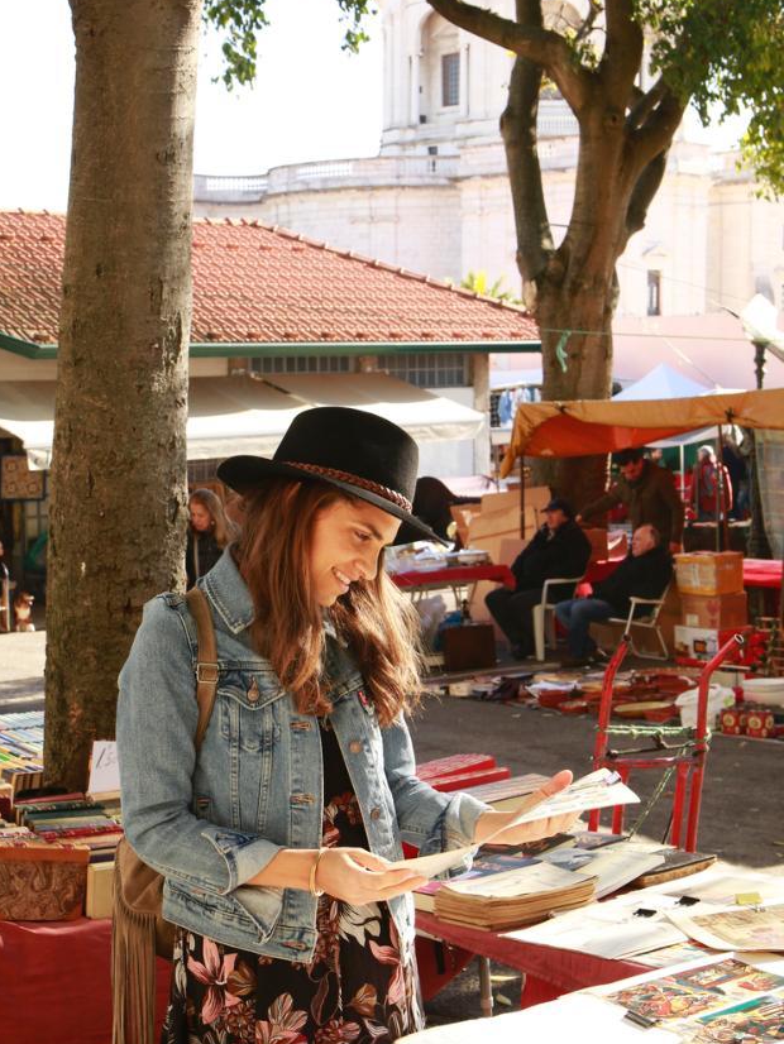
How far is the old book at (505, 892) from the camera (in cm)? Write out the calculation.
Edge pixels: (434, 916), (597, 879)
Actual size ≈ 40.5 cm
Apparent size = √((597 - 434)² + (916 - 879)²) = 167 px
Focal length ≈ 1540 px
Distance from the camera = focal length × actual size / apparent size = 1540 × 40.5 / 167 = 373.5 cm
